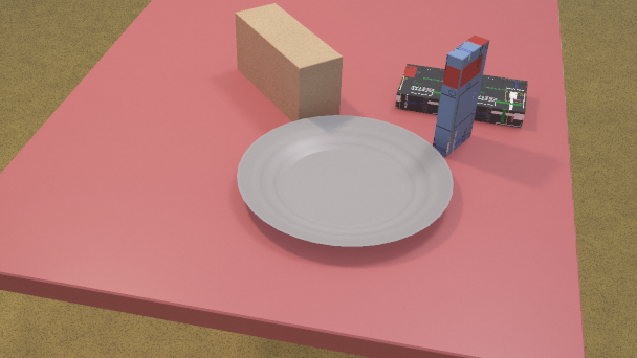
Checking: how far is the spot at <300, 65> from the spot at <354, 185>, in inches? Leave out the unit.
7.1
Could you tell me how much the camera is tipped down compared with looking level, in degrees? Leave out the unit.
37
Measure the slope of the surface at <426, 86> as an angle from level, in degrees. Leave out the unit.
0
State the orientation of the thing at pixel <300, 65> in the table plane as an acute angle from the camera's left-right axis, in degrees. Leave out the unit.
59
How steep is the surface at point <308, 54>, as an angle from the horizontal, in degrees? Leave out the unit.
0
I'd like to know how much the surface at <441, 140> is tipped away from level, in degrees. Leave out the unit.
90
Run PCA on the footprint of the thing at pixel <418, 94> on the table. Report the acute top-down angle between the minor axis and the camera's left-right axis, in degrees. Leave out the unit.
77
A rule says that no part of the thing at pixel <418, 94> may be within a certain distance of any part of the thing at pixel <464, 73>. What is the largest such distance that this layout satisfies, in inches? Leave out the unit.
1.3
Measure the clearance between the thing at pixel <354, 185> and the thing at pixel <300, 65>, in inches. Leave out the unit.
0.4
